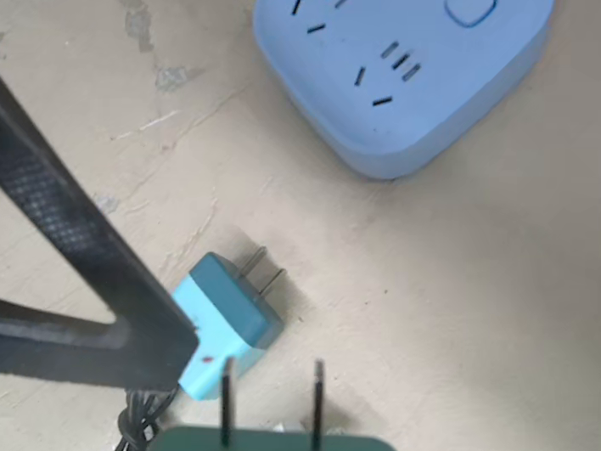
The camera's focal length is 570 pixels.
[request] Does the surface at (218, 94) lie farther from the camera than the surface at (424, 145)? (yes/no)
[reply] yes
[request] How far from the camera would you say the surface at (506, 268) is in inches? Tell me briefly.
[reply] 9.1 inches or so.
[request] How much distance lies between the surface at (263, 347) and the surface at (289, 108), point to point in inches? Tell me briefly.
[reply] Roughly 4.1 inches in a straight line.
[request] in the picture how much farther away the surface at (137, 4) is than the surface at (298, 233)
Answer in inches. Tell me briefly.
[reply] 2.2 inches more distance.
